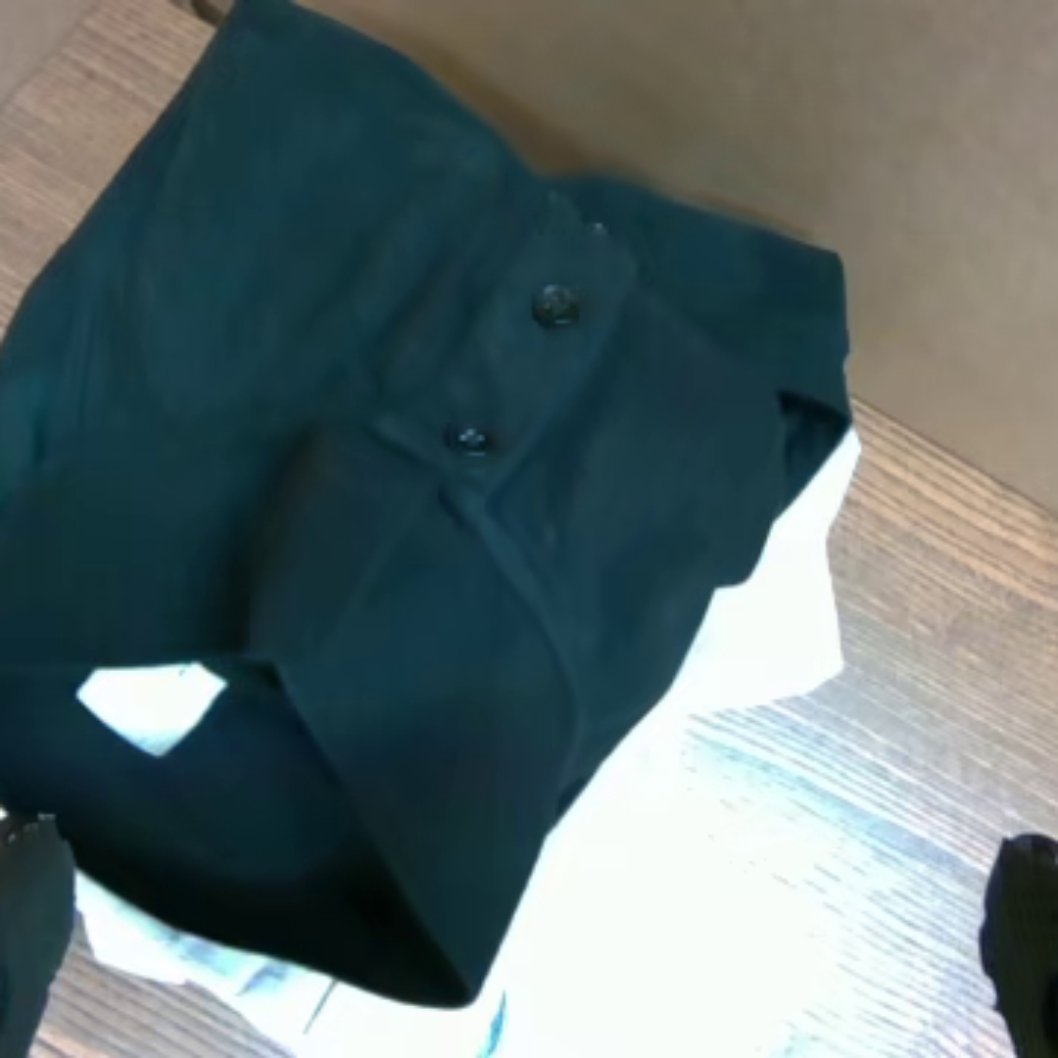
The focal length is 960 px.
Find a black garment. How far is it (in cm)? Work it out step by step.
Position in the image: (409, 412)
Edges: (96, 878), (555, 180)
Apparent size = √((555 - 96)² + (878 - 180)²) = 835 px
Physical size ≈ 20.7 cm
Depth = focal length × physical size / apparent size = 960 × 20.7 / 835 = 23.8 cm
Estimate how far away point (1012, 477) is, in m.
0.432
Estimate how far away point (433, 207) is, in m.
0.242
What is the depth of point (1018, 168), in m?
0.275
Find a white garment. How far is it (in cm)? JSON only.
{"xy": [762, 650], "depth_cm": 33.0}
